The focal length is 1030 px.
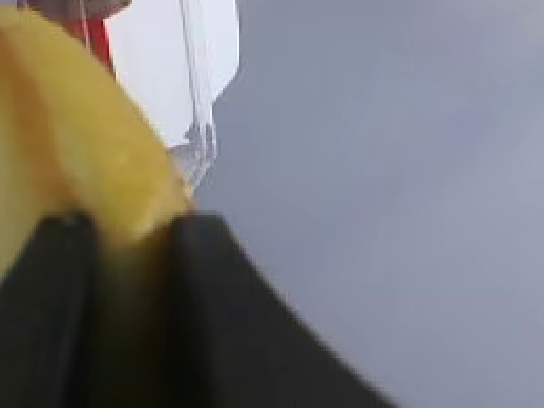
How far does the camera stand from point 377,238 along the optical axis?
197.8 centimetres

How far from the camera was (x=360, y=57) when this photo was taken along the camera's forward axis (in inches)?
74.06

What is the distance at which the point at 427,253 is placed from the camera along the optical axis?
6.462 feet

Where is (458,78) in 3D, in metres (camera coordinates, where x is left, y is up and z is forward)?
(-0.324, 0.221, 1.863)

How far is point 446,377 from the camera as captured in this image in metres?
2.04

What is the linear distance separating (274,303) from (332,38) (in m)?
1.81

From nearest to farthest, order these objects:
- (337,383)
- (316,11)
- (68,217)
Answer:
(337,383) → (68,217) → (316,11)

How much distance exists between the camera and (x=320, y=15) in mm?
1871

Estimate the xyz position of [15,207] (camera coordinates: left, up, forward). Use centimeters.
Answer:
(3.0, -0.1, 12.0)

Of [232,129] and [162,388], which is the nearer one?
[162,388]

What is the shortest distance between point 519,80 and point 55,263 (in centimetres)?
181.3

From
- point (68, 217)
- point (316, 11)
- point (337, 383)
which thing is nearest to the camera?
point (337, 383)

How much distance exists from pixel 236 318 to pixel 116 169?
29 mm

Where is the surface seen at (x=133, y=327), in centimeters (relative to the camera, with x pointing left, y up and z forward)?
(1.5, -1.3, 11.0)

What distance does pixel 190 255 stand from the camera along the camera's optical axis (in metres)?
0.11

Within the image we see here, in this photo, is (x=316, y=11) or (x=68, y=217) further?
(x=316, y=11)

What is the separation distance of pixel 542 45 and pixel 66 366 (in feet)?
5.97

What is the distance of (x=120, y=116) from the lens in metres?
0.12

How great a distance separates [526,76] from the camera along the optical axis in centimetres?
184.4

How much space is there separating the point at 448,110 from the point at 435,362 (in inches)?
18.99

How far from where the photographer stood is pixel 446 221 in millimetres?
1945
